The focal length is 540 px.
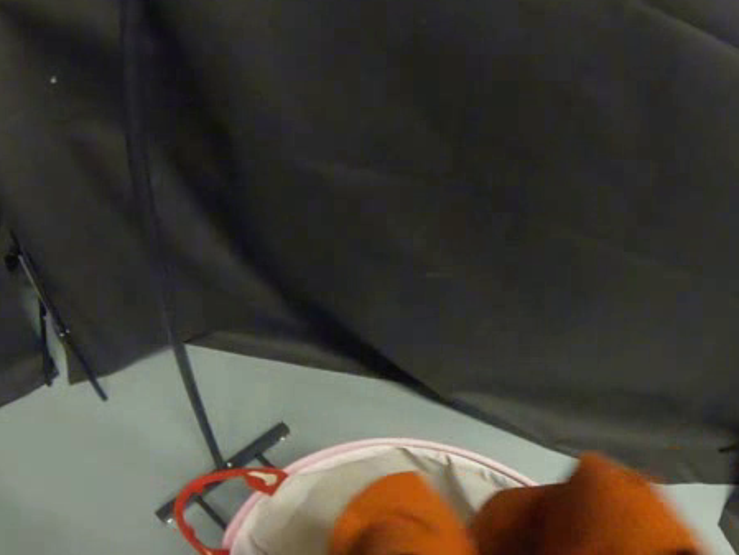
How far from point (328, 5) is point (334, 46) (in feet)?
0.194

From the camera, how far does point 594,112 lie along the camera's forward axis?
1.703 ft

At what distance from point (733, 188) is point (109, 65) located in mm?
865

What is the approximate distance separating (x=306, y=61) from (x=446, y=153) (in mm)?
216

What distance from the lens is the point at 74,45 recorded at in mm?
632

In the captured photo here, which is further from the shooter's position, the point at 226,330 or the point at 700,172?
the point at 226,330

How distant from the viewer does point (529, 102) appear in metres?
0.538

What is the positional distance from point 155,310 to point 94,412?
0.922 ft

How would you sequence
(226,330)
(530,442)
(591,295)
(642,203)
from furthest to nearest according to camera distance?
1. (226,330)
2. (530,442)
3. (591,295)
4. (642,203)

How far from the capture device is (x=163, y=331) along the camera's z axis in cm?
105.6

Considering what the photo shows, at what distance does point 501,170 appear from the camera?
60.7 cm

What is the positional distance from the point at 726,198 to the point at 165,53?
2.515 feet

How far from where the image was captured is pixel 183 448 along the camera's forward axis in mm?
939

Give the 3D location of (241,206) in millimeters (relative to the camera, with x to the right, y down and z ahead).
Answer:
(-210, -132, 833)

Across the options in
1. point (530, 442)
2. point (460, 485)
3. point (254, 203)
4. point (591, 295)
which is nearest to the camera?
point (460, 485)

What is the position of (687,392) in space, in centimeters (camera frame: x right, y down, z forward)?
(53.8, 21.5, 75.8)

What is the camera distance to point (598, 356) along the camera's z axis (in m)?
0.761

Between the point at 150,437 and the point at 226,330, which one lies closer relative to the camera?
the point at 150,437

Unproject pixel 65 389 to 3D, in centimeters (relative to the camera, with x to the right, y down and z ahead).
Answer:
(-68.7, 24.8, 100.5)

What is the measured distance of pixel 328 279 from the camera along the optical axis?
34.51 inches

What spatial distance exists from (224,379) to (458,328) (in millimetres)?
525

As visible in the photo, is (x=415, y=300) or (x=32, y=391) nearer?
(x=415, y=300)

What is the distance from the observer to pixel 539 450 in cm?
94.0
